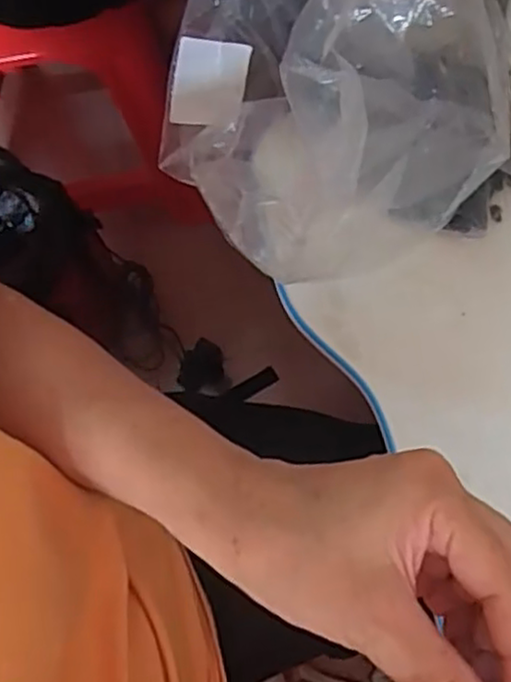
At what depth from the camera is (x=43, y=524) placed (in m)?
0.312

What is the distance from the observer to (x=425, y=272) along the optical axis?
437 millimetres

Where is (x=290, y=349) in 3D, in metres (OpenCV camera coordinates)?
(0.066, 0.004, 1.218)

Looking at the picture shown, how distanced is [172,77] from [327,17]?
0.535ft

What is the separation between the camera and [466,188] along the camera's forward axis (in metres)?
0.333

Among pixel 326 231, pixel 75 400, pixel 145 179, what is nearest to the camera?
pixel 75 400

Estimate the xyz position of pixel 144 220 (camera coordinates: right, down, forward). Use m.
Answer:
(-0.171, -0.201, 1.104)

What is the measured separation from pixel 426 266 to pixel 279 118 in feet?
0.491

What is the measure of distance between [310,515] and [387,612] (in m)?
0.040

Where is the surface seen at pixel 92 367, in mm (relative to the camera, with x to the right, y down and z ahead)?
(-75, 9, 343)

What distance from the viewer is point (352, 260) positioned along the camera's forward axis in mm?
383

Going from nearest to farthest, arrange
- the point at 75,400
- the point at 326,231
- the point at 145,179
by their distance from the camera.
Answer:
the point at 75,400, the point at 326,231, the point at 145,179

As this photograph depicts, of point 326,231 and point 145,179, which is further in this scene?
point 145,179

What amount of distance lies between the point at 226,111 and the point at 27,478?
27.7cm

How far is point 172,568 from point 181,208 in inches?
28.40

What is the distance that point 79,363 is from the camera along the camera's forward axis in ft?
1.134

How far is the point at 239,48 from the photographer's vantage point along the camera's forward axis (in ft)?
1.471

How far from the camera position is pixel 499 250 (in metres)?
0.440

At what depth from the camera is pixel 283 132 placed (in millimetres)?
479

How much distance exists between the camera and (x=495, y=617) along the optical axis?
236mm

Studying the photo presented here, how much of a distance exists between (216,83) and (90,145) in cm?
95.9
